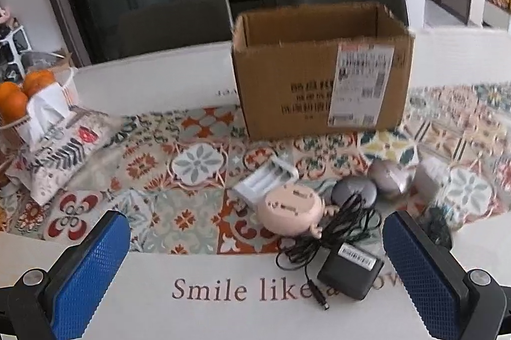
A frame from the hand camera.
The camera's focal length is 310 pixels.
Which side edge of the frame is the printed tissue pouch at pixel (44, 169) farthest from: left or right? right
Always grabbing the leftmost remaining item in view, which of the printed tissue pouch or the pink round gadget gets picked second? the pink round gadget
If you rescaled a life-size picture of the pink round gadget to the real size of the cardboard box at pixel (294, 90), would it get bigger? yes
